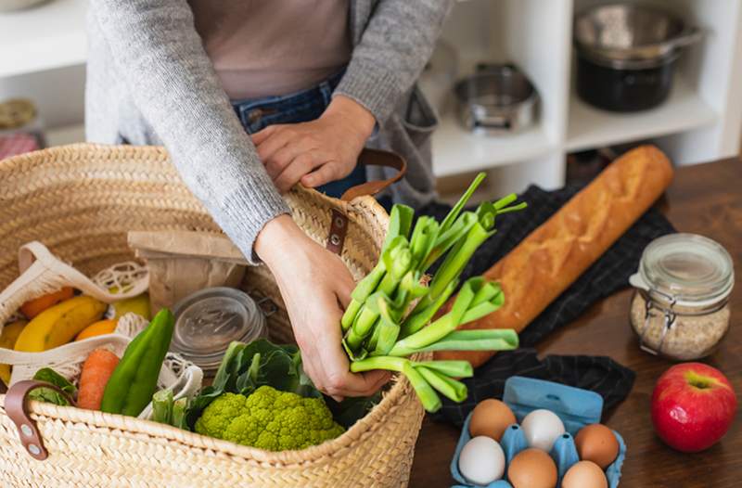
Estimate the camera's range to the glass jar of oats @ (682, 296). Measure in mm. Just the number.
1381
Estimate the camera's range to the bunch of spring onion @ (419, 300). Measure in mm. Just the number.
1188
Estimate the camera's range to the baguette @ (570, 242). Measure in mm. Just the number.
1553
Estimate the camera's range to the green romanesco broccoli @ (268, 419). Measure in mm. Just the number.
1208
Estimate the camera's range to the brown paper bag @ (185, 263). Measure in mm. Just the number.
1442
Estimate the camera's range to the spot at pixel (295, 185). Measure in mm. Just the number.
1394
